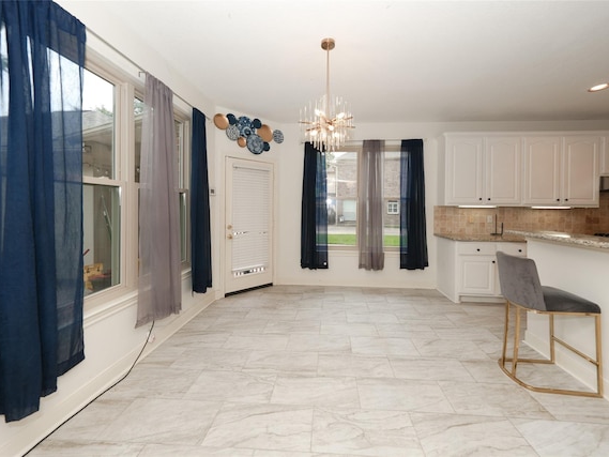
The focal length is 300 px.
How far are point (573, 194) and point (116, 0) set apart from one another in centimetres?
562

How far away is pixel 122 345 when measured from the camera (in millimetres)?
2390

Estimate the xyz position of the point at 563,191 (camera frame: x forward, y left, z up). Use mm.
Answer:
(4087, -3726, 540)

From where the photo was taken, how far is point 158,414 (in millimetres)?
1890

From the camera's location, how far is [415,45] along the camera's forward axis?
252cm

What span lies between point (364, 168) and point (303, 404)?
11.9 ft

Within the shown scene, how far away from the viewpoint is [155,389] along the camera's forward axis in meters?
2.17

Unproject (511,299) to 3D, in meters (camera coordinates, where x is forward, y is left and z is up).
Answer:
(2.16, -1.56, -0.53)

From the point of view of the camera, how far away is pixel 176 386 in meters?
2.19

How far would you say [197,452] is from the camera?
1.58 m

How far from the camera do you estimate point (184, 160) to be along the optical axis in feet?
11.9

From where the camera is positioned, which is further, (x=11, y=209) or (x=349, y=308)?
(x=349, y=308)

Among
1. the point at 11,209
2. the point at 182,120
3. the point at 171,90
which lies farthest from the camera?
the point at 182,120

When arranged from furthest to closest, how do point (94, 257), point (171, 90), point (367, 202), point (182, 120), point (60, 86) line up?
1. point (367, 202)
2. point (182, 120)
3. point (171, 90)
4. point (94, 257)
5. point (60, 86)

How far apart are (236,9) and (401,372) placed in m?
2.99

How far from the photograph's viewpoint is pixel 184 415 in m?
1.87

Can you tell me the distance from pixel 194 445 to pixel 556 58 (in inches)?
163

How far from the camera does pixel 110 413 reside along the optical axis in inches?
75.8

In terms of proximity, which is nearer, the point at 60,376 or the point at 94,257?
the point at 60,376

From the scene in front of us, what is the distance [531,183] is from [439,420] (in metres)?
3.87

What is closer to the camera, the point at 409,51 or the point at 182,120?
the point at 409,51

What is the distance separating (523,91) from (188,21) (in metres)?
3.65

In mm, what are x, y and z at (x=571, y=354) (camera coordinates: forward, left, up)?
(2232, -2095, -990)
